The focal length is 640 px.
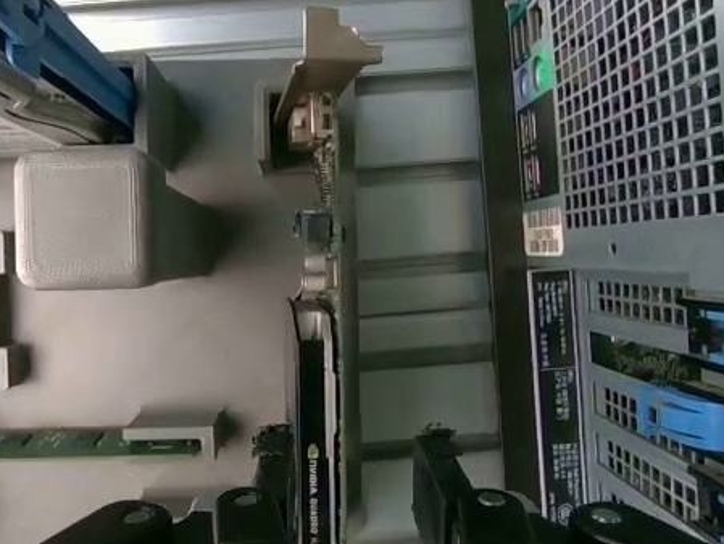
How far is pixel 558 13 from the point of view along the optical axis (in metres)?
0.215

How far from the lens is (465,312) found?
11.03 inches

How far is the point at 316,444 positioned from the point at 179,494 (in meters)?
0.103

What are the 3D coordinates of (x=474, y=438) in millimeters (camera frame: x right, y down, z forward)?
(49, 73, 282)

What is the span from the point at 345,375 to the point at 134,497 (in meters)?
0.104

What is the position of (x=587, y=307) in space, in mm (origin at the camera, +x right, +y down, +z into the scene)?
(89, 14, 257)

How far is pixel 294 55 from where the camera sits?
271mm

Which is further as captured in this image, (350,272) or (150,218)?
(350,272)

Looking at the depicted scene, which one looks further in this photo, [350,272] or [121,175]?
[350,272]

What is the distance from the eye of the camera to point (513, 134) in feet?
0.861

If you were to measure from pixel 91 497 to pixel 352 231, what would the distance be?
159 millimetres

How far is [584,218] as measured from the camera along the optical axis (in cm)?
21.2

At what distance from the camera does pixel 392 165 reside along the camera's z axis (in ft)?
0.905

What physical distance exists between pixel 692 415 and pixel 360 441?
15.6 cm

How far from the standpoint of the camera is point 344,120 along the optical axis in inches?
10.55

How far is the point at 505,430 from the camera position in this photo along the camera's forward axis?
26.9 cm

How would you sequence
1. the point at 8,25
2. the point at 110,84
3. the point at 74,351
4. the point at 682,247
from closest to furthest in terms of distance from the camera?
the point at 8,25 → the point at 682,247 → the point at 110,84 → the point at 74,351

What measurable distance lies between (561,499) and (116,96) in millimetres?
234

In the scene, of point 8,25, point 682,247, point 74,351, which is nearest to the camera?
point 8,25

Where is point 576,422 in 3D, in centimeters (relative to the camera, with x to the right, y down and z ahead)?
(8.8, 6.2, 26.7)

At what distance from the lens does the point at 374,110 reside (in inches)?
10.81

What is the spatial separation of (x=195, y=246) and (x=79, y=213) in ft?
0.321

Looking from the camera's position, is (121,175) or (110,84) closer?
(121,175)
